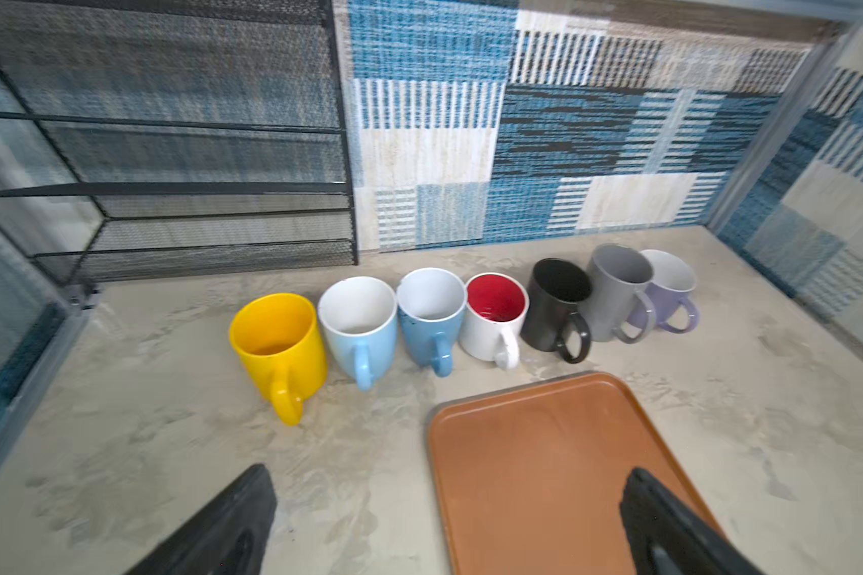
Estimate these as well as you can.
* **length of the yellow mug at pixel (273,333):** 11.5 cm
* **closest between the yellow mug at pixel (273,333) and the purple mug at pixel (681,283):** the yellow mug
